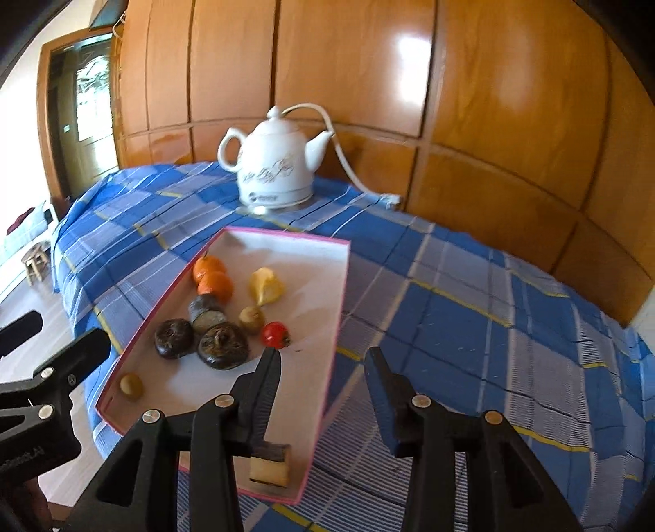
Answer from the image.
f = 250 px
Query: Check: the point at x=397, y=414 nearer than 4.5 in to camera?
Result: Yep
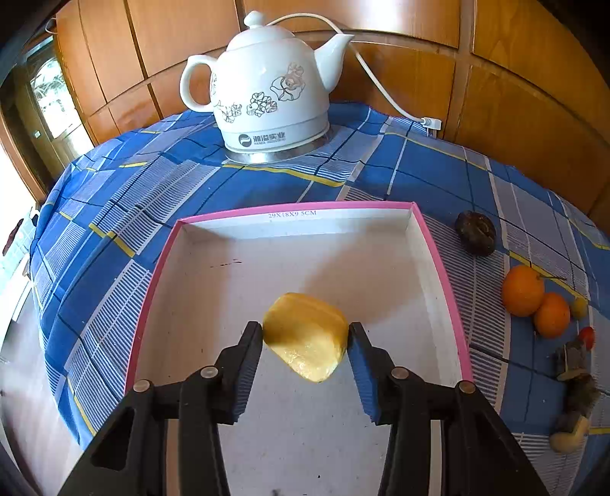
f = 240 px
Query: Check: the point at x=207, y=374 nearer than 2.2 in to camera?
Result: Nope
